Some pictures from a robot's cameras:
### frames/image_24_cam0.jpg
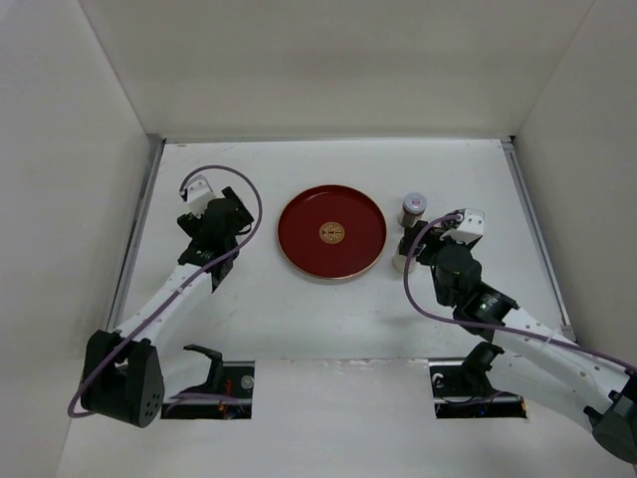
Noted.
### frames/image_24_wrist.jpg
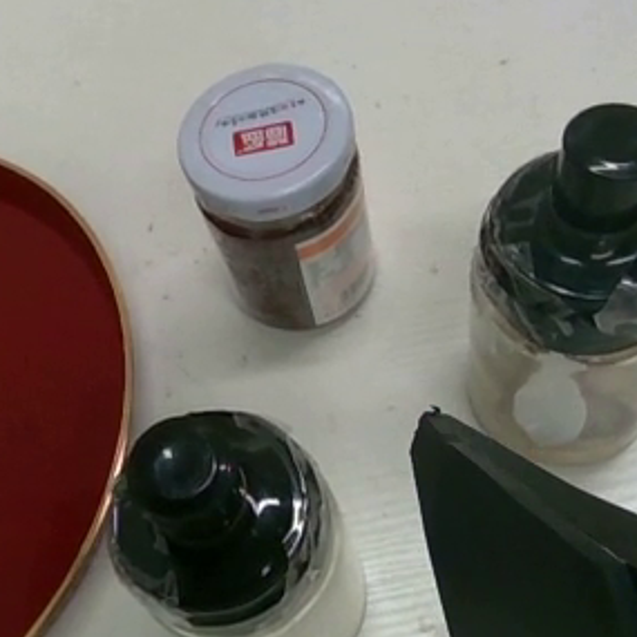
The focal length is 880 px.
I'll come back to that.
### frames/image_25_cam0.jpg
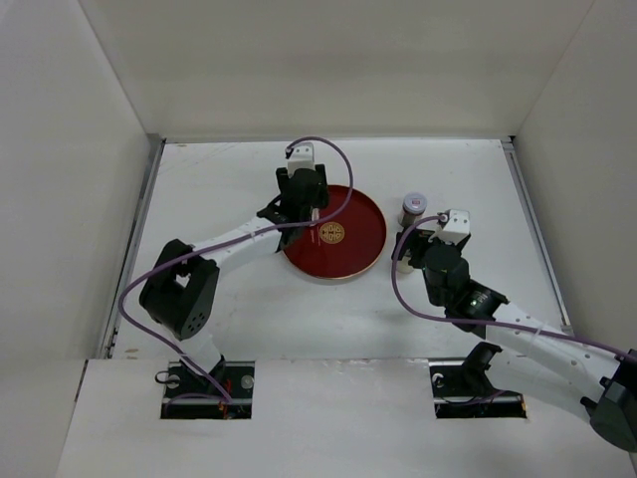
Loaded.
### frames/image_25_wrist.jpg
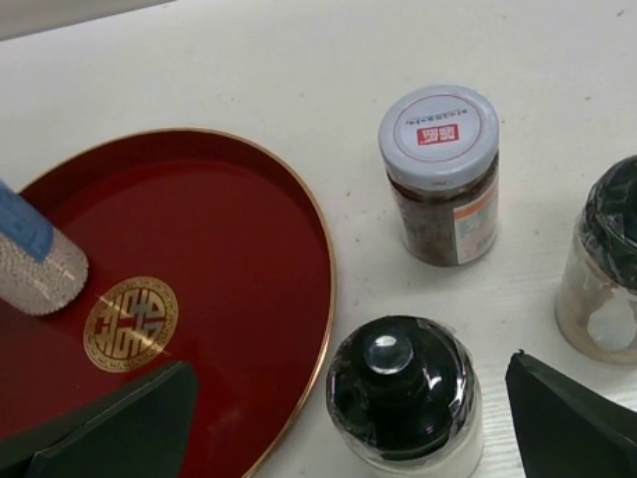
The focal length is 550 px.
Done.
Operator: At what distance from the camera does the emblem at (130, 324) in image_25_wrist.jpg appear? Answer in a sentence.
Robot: From the lens, the emblem at (130, 324) in image_25_wrist.jpg is about 37.3 centimeters away.
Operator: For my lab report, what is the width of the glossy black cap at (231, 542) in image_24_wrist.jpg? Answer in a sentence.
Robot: In reality, the glossy black cap at (231, 542) in image_24_wrist.jpg is 5.5 centimeters wide.
